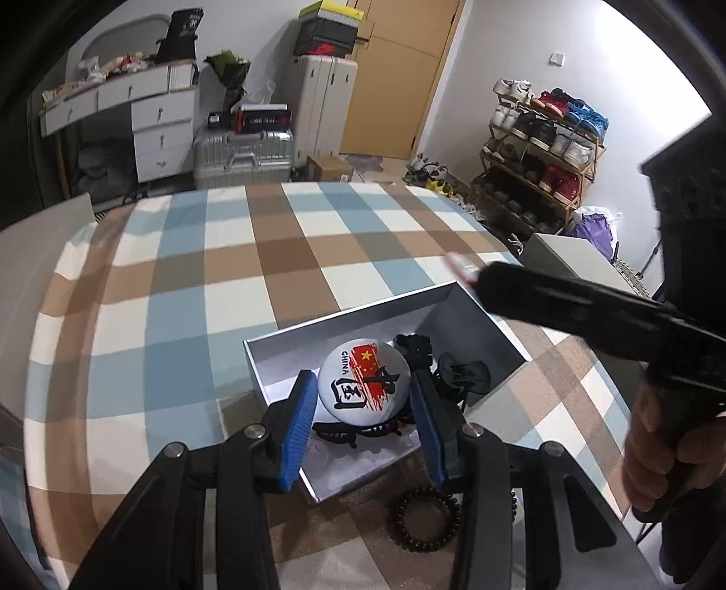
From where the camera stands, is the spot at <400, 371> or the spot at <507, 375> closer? the spot at <400, 371>
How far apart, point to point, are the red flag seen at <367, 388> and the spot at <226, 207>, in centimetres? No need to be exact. 36 cm
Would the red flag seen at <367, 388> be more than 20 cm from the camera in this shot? no
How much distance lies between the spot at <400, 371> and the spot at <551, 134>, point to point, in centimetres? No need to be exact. 152 cm
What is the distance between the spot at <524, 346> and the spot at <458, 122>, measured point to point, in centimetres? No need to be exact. 215 cm
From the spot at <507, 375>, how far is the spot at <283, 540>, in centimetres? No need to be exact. 20 cm
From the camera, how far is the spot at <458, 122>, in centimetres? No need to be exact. 173 cm
